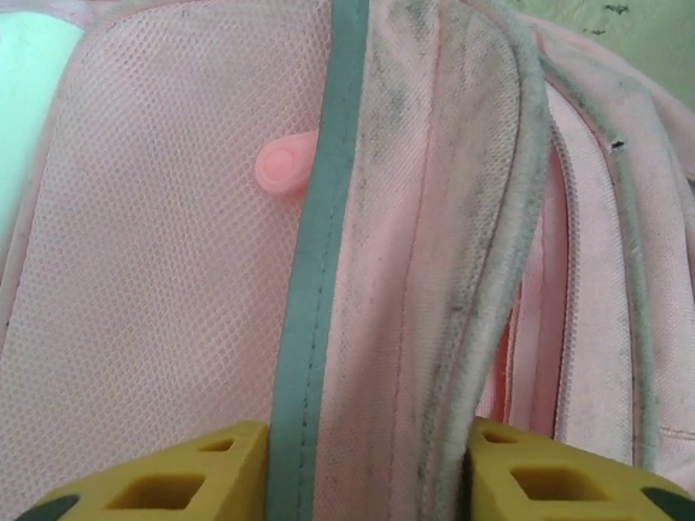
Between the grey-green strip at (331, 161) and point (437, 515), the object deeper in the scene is the grey-green strip at (331, 161).
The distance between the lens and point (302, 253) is nine centimetres.
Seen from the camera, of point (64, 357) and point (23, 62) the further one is point (23, 62).
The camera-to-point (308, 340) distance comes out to nine centimetres.
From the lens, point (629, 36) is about twenty-three centimetres away.
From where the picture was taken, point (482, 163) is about eight centimetres away.
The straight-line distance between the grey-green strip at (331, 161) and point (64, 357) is eight centimetres.
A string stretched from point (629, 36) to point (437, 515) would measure twenty-five centimetres.
